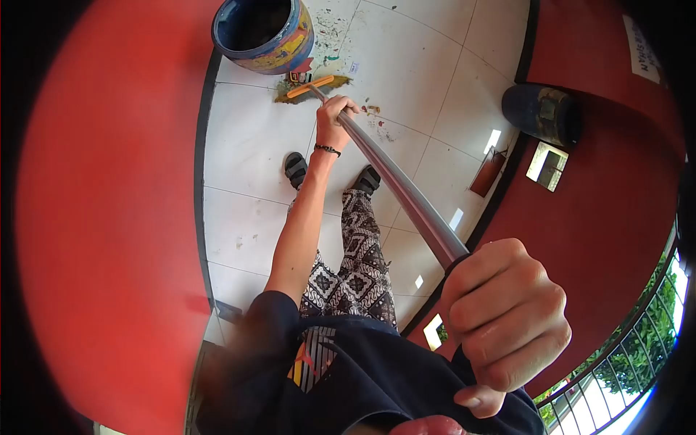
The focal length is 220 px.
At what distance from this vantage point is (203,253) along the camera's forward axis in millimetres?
1261

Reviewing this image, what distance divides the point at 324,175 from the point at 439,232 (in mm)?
293

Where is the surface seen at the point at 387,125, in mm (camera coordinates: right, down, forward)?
(166, -480, 1076)

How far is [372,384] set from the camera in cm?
18.1

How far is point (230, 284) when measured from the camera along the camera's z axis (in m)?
1.49

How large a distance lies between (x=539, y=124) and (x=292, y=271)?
1.26 meters

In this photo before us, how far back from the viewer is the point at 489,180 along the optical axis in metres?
1.31

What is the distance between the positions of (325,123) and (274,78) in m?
0.77

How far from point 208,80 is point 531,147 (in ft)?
6.24

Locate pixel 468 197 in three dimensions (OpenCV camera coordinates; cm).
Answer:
(75.6, -13.8, 134.9)

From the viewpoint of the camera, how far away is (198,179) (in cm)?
104.5

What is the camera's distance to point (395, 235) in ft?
4.58

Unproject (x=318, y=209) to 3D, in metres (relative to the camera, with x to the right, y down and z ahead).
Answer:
(-0.068, -0.016, 0.406)

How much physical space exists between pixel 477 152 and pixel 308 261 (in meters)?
1.28

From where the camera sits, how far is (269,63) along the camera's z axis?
53.7 centimetres

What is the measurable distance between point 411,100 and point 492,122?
0.59 meters

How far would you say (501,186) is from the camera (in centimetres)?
129.1

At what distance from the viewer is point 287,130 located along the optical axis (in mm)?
1008
